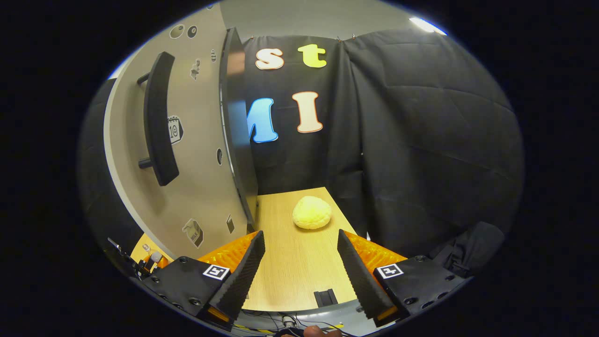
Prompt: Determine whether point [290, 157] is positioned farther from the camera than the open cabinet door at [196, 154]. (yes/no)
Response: yes

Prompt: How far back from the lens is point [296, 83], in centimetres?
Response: around 79.1 centimetres

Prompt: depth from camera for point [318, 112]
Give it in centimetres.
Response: around 88.3 centimetres

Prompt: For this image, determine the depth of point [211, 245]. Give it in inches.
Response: around 7.6 inches

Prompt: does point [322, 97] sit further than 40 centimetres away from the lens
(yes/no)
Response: yes

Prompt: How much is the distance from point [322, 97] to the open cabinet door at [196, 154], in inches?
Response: around 34.9 inches

